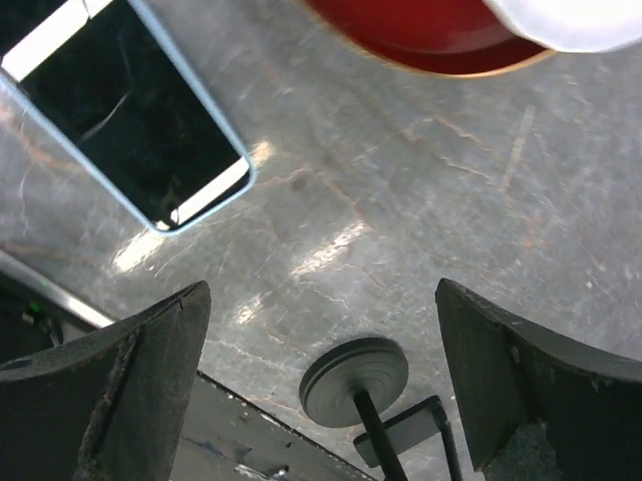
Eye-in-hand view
Point [477, 340] or point [526, 183], which one's closer?
=> Point [477, 340].
camera to point [477, 331] distance pls
Roughly is fine.
=> It's roughly 109 mm from the lens.
I want to know how far point [508, 170] is from the camera. Roughly is fine.
=> About 316 mm.
Based on this photo, what's the distance between point [182, 236] and point [526, 183]? Roughly is fine.
=> Just about 277 mm.
Which is farther from the spot the photo was taken from, point [182, 236] or point [612, 107]?
=> Point [612, 107] is the more distant one.
what is distance of point [493, 238] to the camera
Roughly is fine.
=> Approximately 351 mm.
What distance separates point [477, 340] from point [493, 238]? Roughly is fine.
=> ~267 mm
